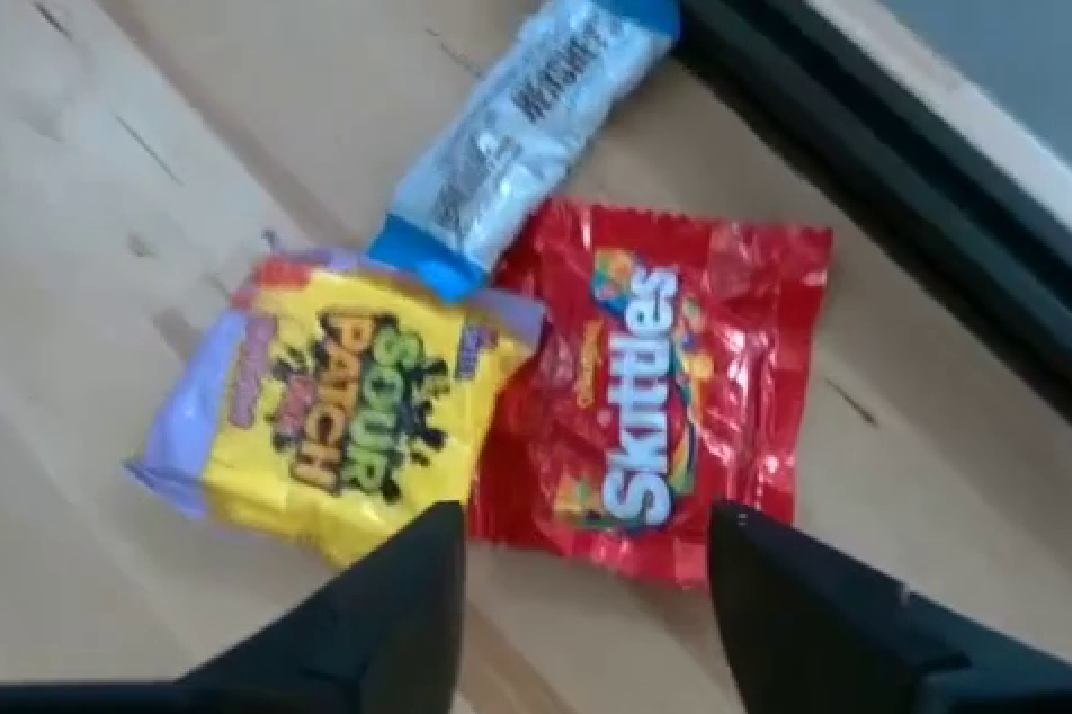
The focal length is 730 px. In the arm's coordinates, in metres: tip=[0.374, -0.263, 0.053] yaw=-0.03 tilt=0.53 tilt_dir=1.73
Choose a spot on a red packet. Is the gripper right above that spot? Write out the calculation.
Red packet: at (651, 388)
Going straight down, the gripper lands at: (602, 529)
Offset right in the image ≈ 0.011 m
Offset up in the image ≈ 0.029 m
Image right, in the arm's axes = (cos(yaw), sin(yaw)) = (cos(-0.03), sin(-0.03)) = (1.000, -0.030)
Image up, in the arm's axes = (-sin(yaw), cos(yaw)) = (0.030, 1.000)
Move = offset right * image right + offset up * image up = 0.011 * (1.000, -0.030) + 0.029 * (0.030, 1.000) = (0.012, 0.029) m
Target = tip + move = (0.374, -0.263) + (0.012, 0.029) = (0.386, -0.234) m
Length of the move = sqrt(0.012^2 + 0.029^2) = 0.031 m
Lined up (within 0.02 m)? 0.031 >= 0.02, so no
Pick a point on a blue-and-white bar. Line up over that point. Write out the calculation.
Blue-and-white bar: at (525, 113)
Going straight down, the gripper lands at: (602, 529)
Offset right in the image ≈ -0.016 m
Offset up in the image ≈ 0.091 m
Image right, in the arm's axes = (cos(yaw), sin(yaw)) = (cos(-0.03), sin(-0.03)) = (1.000, -0.030)
Image up, in the arm's axes = (-sin(yaw), cos(yaw)) = (0.030, 1.000)
Move = offset right * image right + offset up * image up = -0.016 * (1.000, -0.030) + 0.091 * (0.030, 1.000) = (-0.013, 0.091) m
Target = tip + move = (0.374, -0.263) + (-0.013, 0.091) = (0.361, -0.172) m
Length of the move = sqrt((-0.013)^2 + 0.091^2) = 0.092 m
Lined up before moving (within 0.02 m)? 0.092 >= 0.02, so no
